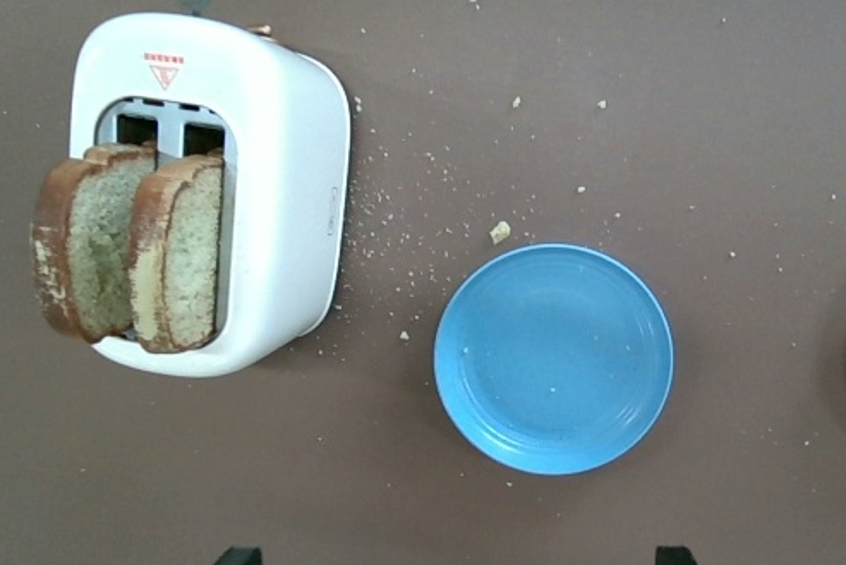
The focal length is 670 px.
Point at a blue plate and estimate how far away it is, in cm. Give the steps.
Location: (553, 361)
Edge pixels: (435, 358), (671, 358)
Size in pixels = 671 - 435 = 236 px
Physical size ≈ 19.7 cm
Depth = focal length · physical size / size in pixels = 670 · 19.7 / 236 = 55.9 cm
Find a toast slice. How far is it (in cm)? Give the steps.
Location: (83, 203)
Edge pixels: (72, 336), (101, 144)
Size in pixels = √((101 - 72)² + (336 - 144)²) = 194 px
Physical size ≈ 10.7 cm
Depth = focal length · physical size / size in pixels = 670 · 10.7 / 194 = 37.0 cm
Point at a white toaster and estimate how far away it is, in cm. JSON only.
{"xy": [191, 83], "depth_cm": 38.7}
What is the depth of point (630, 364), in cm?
56.5
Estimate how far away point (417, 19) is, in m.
0.527
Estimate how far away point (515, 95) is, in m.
0.535
